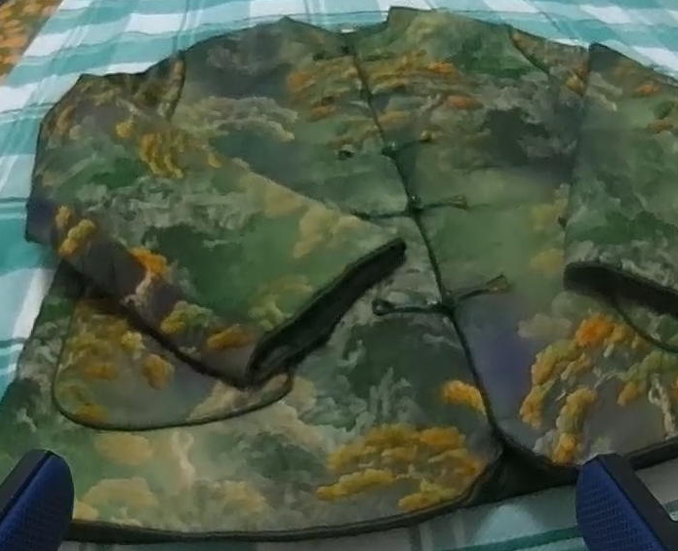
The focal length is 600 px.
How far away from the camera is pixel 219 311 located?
12.53 inches

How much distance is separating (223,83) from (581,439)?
17.71 inches

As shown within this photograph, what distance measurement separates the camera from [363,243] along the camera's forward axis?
0.356 metres

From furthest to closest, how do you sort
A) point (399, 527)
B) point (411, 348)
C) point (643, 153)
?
point (643, 153)
point (411, 348)
point (399, 527)

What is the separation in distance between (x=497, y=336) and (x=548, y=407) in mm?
53

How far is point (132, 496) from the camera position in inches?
10.31

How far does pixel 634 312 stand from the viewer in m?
0.326

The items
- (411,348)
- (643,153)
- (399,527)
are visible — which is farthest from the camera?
(643,153)

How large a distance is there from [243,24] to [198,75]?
0.194m

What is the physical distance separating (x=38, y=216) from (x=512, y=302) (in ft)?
1.048

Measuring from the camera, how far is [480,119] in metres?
0.494

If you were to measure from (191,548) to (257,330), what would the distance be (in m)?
0.116

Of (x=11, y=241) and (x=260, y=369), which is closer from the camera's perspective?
(x=260, y=369)

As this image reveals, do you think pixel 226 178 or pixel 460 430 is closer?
pixel 460 430

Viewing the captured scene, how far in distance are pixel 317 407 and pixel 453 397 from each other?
0.068 meters

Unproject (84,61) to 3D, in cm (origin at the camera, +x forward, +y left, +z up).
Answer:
(66.8, 31.3, 26.7)

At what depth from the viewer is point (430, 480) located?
0.861ft

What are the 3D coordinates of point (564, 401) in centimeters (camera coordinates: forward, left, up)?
(28.3, -11.3, -6.2)

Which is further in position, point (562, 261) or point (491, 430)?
point (562, 261)

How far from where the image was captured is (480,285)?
352 millimetres

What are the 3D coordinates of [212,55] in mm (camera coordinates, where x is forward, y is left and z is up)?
(590, 130, 230)

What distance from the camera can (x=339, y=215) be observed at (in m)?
0.379

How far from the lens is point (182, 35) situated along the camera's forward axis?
70.1 centimetres
